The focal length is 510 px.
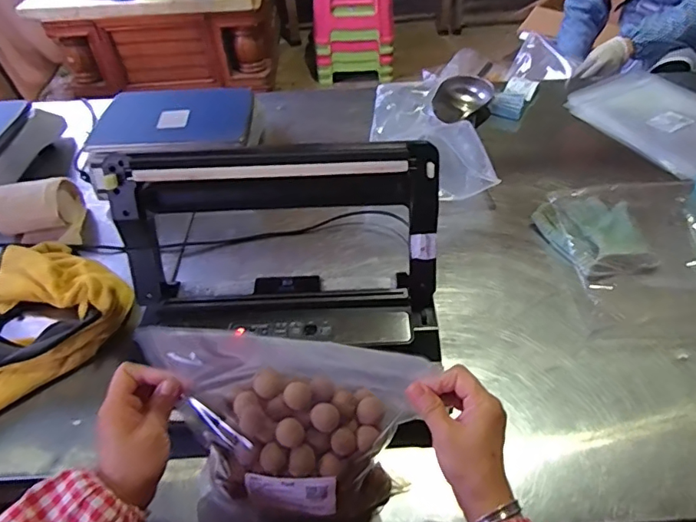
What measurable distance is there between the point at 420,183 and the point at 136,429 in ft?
1.255

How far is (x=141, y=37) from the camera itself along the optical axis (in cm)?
208.2

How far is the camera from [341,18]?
223.4 cm

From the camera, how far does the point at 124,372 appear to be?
17.20 inches

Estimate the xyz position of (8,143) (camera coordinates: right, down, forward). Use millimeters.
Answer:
(-594, -205, 920)

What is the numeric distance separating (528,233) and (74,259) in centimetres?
72.2

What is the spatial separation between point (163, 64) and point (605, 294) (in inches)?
80.63

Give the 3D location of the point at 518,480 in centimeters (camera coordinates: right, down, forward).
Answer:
(18.9, 24.3, 55.4)

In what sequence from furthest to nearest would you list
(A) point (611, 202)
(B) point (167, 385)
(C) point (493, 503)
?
(A) point (611, 202) > (B) point (167, 385) > (C) point (493, 503)

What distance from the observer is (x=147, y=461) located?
0.408 metres

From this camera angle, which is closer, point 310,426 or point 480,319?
point 310,426

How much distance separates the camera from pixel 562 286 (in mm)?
744

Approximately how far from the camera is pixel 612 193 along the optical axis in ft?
2.748

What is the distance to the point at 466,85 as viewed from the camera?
112.5cm

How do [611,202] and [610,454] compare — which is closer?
[610,454]

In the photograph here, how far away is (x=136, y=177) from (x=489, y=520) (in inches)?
19.62

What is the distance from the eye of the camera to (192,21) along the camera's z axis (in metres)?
2.064

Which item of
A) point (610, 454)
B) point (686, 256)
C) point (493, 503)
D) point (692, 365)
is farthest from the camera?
point (686, 256)

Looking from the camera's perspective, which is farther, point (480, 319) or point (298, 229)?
point (298, 229)

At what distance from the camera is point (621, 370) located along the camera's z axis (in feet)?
2.112

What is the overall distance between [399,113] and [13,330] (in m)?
0.794

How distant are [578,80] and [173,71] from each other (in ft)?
5.431

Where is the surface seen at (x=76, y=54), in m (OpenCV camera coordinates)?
(-1.108, -0.846, 2.134)
